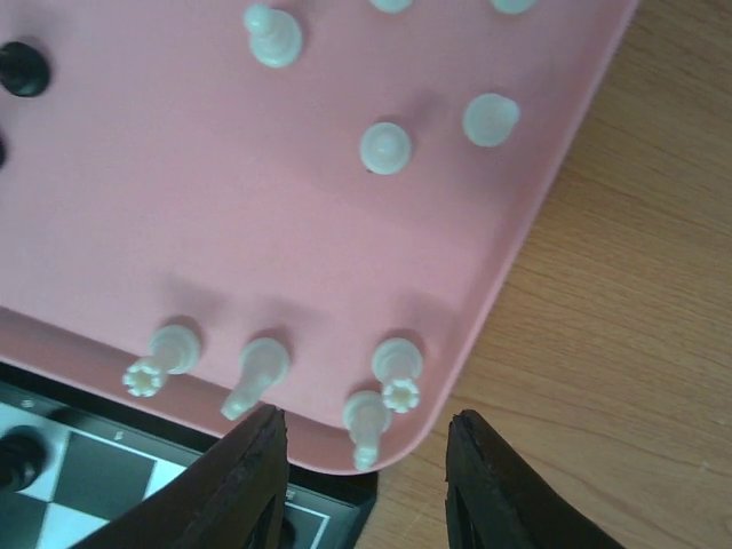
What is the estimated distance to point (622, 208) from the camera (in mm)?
150

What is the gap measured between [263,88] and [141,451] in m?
0.130

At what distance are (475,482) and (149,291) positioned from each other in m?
0.128

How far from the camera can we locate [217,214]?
150mm

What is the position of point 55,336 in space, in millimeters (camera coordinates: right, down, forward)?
(-110, 22, 157)

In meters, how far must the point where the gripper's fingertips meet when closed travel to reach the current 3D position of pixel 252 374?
0.064

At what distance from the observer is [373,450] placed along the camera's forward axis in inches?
5.41

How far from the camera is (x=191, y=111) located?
142mm

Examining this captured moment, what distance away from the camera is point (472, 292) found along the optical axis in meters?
0.153

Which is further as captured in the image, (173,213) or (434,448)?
(434,448)

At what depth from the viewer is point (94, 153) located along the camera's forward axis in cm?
14.5

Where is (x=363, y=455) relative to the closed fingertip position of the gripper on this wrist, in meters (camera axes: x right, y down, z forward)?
(-0.002, 0.022, 0.043)

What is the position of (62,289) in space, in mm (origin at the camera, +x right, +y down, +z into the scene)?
(-107, 6, 156)

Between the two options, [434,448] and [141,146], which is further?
[434,448]

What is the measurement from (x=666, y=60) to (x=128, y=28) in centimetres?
16.7

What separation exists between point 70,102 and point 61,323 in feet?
0.248

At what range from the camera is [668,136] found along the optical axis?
14.4cm

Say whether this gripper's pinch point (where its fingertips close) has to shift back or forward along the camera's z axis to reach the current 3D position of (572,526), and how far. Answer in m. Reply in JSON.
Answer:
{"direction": "back", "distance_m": 0.043}

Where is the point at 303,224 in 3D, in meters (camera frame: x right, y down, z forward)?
(-0.021, -0.016, 0.150)

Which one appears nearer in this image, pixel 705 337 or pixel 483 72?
pixel 483 72

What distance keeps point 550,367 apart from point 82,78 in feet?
0.609

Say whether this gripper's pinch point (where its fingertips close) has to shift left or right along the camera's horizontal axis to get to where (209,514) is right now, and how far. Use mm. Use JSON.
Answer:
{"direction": "left", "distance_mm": 21}

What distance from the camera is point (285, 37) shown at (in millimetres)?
131

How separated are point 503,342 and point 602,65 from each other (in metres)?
0.094

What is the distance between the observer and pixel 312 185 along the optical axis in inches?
5.79
